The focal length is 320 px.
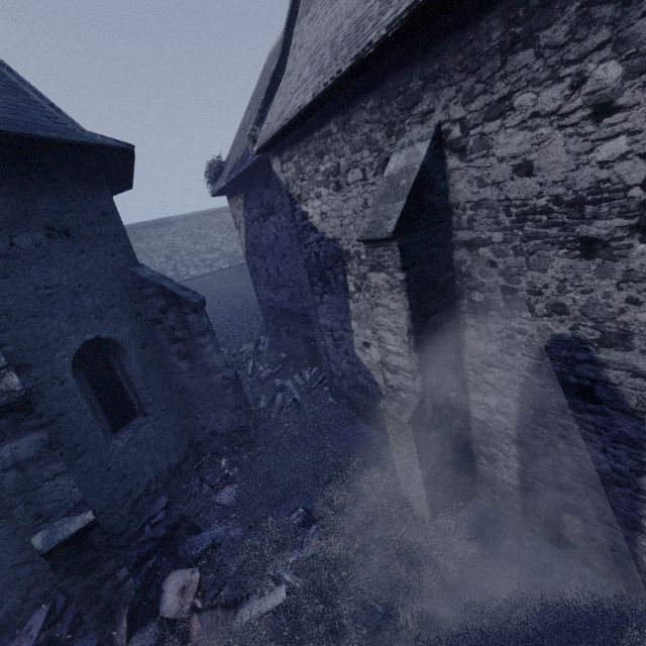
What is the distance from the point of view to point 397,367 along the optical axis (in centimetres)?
456

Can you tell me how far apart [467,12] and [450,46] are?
0.95 feet

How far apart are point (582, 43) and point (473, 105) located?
38.9 inches

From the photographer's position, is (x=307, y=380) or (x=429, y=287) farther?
(x=307, y=380)

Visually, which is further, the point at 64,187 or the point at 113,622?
the point at 64,187

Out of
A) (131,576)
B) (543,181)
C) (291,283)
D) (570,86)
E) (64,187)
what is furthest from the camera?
(291,283)

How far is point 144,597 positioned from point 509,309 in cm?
641

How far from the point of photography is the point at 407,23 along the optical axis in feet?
11.3

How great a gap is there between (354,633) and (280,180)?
8168mm

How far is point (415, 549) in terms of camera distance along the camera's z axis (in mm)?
4750

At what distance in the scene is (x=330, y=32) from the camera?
534 cm

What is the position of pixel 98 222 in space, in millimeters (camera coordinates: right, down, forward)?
(-4267, -1908, 6137)

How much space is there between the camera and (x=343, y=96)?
16.5ft

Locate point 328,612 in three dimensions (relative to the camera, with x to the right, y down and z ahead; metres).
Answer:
(0.08, 3.92, 4.38)

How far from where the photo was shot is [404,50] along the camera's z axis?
3941 mm

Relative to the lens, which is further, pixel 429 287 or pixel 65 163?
pixel 65 163

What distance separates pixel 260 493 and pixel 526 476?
473cm

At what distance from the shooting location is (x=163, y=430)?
6.96m

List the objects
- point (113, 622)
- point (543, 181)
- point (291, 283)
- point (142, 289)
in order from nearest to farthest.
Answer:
point (543, 181), point (113, 622), point (142, 289), point (291, 283)

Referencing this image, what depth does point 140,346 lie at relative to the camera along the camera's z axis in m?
6.68

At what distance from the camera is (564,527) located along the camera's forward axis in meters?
4.40

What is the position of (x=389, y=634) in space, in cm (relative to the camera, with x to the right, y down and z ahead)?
(85, 399, 414)

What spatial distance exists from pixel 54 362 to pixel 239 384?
372 centimetres
